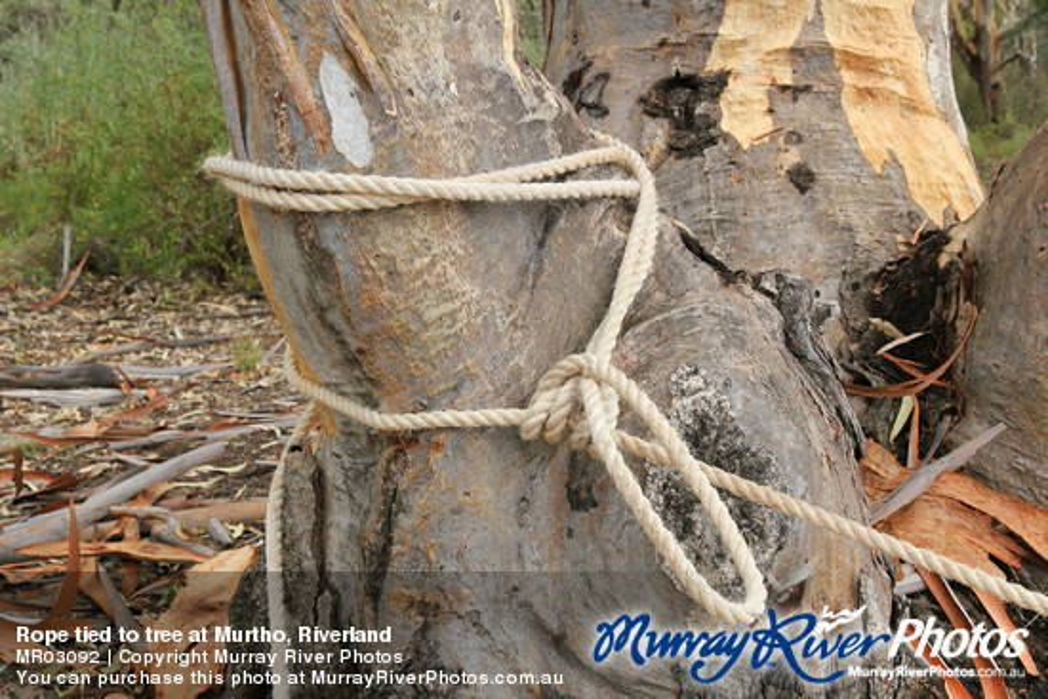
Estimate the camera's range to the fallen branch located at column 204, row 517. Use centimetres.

142.1

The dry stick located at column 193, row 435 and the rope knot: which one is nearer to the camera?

rope knot

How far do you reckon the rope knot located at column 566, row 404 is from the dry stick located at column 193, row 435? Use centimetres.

103.7

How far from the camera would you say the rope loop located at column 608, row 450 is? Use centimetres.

83.3

